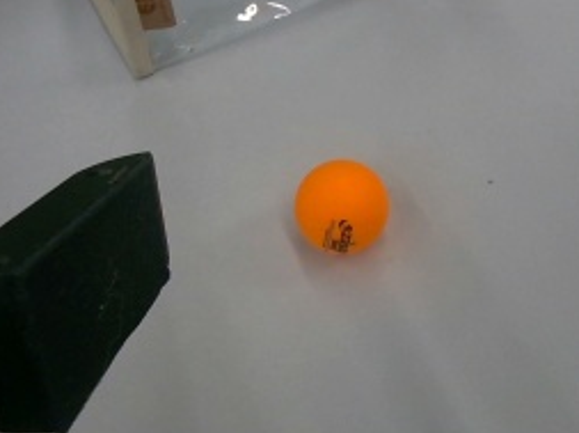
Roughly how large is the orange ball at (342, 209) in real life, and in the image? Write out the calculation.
Actual size: about 3.7 cm
Endpoints: (342, 161), (342, 253)
Size in pixels = 253 - 161 = 92 px
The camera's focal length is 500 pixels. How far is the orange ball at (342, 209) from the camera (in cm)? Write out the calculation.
Distance from the camera = focal length * actual size / size in pixels = 500 * 3.7 / 92 = 20.1 cm
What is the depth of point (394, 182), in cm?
24.0
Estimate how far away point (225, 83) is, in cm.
27.7
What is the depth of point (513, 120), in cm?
25.8
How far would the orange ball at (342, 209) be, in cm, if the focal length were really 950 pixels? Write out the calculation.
Distance from the camera = focal length * actual size / size in pixels = 950 * 3.7 / 92 = 38.2 cm
